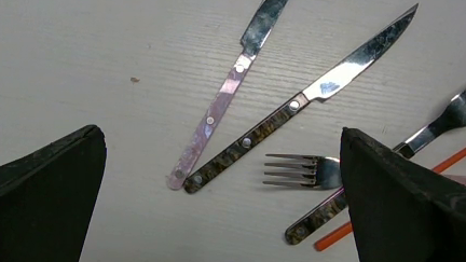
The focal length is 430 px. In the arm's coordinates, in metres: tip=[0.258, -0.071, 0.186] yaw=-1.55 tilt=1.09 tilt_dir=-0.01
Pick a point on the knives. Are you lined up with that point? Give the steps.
Knives: pixel (263, 21)
Going straight down, the gripper lands at: (220, 158)
Error right in the image ≈ 0.034 m
Error up in the image ≈ 0.109 m
Image right, in the arm's axes = (cos(yaw), sin(yaw)) = (cos(-1.55), sin(-1.55)) = (0.021, -1.000)
Image up, in the arm's axes = (-sin(yaw), cos(yaw)) = (1.000, 0.021)
Move = error right × image right + error up × image up = 0.034 × (0.021, -1.000) + 0.109 × (1.000, 0.021) = (0.110, -0.032) m
Goal = tip + move = (0.258, -0.071) + (0.110, -0.032) = (0.368, -0.103) m
Distance to move = √(0.110² + (-0.032)²) = 0.115 m
Lined up (within 0.02 m)? 0.115 ≥ 0.02, so no
